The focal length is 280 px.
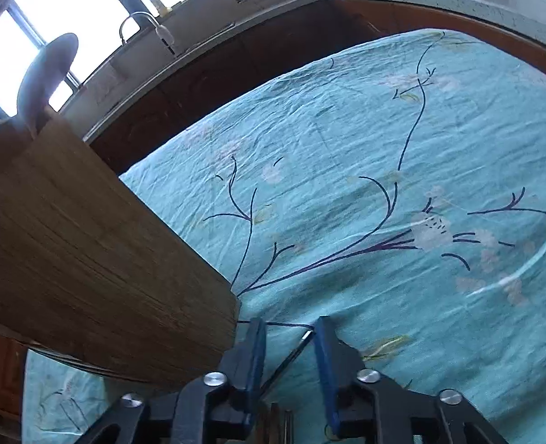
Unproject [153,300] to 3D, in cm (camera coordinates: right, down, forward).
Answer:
(-4.6, 2.9, 9.5)

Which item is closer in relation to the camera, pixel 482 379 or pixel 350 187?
pixel 482 379

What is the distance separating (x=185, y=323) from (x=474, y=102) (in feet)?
0.80

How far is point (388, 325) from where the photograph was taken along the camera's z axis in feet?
0.35

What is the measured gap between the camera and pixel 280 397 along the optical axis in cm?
10.7

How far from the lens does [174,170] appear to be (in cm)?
30.1

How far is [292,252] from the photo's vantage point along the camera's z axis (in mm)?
154

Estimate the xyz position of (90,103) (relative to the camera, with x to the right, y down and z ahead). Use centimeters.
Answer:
(-112.6, -76.8, 132.1)

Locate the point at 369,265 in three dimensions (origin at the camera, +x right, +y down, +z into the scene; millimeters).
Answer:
(47, 21, 128)

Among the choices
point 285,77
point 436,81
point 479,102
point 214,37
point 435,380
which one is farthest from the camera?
point 214,37

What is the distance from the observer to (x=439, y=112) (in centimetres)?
16.9

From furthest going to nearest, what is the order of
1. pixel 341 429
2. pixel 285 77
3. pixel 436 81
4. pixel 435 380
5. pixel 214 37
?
pixel 214 37, pixel 285 77, pixel 436 81, pixel 435 380, pixel 341 429

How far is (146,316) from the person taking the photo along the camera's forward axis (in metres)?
0.09

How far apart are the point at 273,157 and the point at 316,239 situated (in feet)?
0.31

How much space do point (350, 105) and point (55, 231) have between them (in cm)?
22.9

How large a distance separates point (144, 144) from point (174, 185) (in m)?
0.96

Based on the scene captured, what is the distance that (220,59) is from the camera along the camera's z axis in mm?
884

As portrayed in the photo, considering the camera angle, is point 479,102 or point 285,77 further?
point 285,77

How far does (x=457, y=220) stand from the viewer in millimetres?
117

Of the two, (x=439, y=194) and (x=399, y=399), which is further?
(x=439, y=194)

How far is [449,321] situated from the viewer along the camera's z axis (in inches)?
3.64

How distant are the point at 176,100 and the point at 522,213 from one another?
43.84 inches

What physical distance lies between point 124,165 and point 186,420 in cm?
129.2
